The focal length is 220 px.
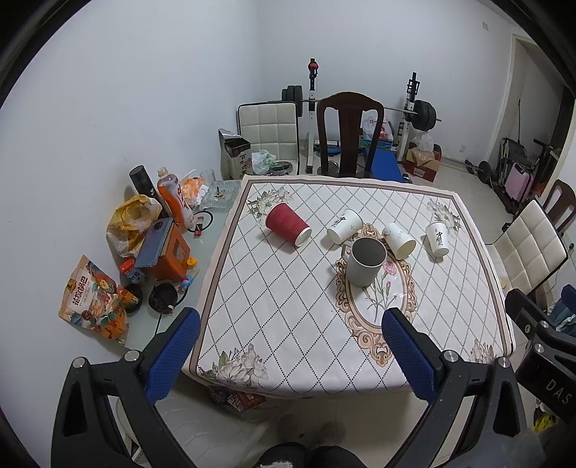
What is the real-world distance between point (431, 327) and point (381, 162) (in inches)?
68.20

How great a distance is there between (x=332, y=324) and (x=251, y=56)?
6.741 ft

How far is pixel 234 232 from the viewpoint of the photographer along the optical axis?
2.217ft

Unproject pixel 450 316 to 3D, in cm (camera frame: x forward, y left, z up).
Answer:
(45.2, -42.8, -19.4)

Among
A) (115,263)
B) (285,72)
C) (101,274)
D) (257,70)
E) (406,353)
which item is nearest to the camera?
(406,353)

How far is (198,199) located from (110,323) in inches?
20.73

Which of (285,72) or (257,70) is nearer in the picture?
(257,70)

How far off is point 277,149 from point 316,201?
3.017ft

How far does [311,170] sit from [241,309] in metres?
1.89

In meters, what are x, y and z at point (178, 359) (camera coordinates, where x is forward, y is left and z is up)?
(0.084, 0.052, -0.054)

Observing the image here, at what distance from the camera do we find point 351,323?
1.567 ft

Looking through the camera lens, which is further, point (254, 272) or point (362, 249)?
point (254, 272)

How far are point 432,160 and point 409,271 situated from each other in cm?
200.7

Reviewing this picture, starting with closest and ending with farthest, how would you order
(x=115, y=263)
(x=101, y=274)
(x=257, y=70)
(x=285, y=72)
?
(x=101, y=274) → (x=115, y=263) → (x=257, y=70) → (x=285, y=72)

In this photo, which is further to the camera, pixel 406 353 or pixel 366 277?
pixel 366 277

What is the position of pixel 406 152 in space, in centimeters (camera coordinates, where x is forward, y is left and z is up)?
(210.2, -132.8, 104.5)

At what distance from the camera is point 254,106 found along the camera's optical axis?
1290 millimetres

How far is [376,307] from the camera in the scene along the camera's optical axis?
1.632 ft

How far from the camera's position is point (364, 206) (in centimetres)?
72.3

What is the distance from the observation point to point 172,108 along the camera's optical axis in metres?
0.66

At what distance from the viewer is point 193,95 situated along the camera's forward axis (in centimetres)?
77.7

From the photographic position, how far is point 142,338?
46.3 centimetres

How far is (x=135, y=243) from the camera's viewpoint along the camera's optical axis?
0.52 meters
